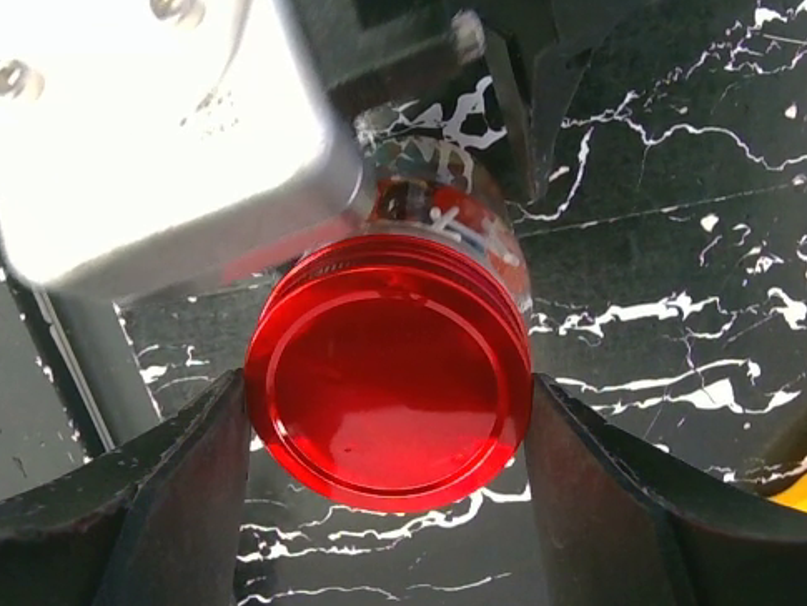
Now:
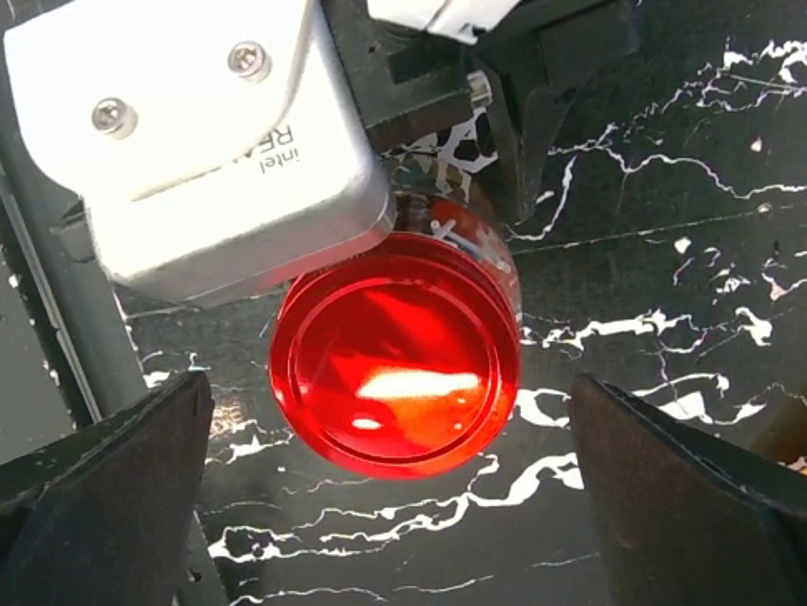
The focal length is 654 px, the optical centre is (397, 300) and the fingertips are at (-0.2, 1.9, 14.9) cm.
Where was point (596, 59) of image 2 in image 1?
[614, 9]
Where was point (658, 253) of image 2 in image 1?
[682, 232]
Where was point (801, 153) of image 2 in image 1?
out of view
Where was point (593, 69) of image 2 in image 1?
[610, 24]
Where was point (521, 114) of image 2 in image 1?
[530, 80]
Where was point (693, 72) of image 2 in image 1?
[720, 32]
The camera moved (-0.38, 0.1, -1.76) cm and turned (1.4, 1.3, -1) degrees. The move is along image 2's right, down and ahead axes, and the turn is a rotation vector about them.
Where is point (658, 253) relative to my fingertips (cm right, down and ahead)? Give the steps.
Same point in image 1: (682, 232)
Lens distortion: small
Corrected for the turn = (682, 232) rotated by (-1.4, -1.3, 1) degrees = (665, 253)
Disparity in x = 665 − 658 = 7 px, too small to triangulate
Depth by eye ≈ 28.4 cm
Right of the camera = (x − centre x) × depth / focal length = (658 − 397) × 28.4 / 654 = 11.3 cm
Down from the camera = (y − centre y) × depth / focal length = (253 − 300) × 28.4 / 654 = -2.0 cm
Offset = (right, down, depth) − fingertips = (11.3, -2.0, 28.4) − (-0.2, 1.9, 14.9) = (11.5, -3.9, 13.5) cm
Between the fingers? no
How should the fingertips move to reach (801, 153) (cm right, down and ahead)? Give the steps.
Same point in image 1: out of view, so can't triangulate
Depth by eye ≈ 26.6 cm
Right of the camera ≈ 16.6 cm
Down from the camera ≈ -6.0 cm
Offset = (right, down, depth) − fingertips = (16.6, -6.0, 26.6) − (-0.2, 1.9, 14.9) = (16.8, -7.9, 11.7) cm
Between the fingers? no
